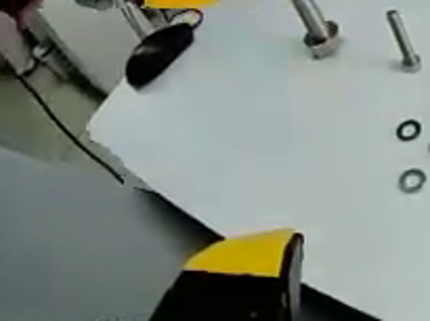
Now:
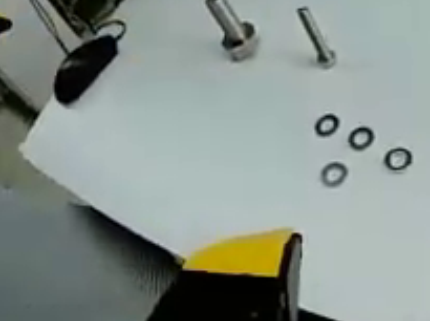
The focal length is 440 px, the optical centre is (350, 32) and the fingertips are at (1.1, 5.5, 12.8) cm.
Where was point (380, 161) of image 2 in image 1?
out of view
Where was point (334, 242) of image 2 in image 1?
[403, 247]
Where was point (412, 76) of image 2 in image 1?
out of view
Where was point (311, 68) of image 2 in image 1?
[395, 71]
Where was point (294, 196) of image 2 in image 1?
[368, 199]
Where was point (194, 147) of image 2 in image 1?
[268, 142]
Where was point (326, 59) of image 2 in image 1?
[411, 64]
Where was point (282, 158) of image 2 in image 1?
[358, 161]
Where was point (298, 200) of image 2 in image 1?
[373, 203]
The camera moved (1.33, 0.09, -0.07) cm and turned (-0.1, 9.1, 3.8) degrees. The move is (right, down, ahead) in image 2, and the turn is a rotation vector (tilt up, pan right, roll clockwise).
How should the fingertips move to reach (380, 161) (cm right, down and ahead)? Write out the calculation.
Match in image 1: out of view, so can't triangulate
Estimated depth ≈ 29.0 cm
Right of the camera ≈ 2.1 cm
Down from the camera ≈ 8.8 cm
From the fingertips = (right, down, depth) - fingertips = (2.1, 8.8, 29.0) - (1.1, 5.5, 12.8) = (1.0, 3.3, 16.2) cm
Between the fingers? no
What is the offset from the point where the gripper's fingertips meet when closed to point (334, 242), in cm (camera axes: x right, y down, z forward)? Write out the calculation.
Match in image 1: (403, 247)
Lens distortion: too large to triangulate
Estimated depth ≈ 25.6 cm
Right of the camera ≈ -1.0 cm
Down from the camera ≈ 13.3 cm
From the fingertips = (right, down, depth) - fingertips = (-1.0, 13.3, 25.6) - (1.1, 5.5, 12.8) = (-2.1, 7.8, 12.8) cm
Between the fingers? no
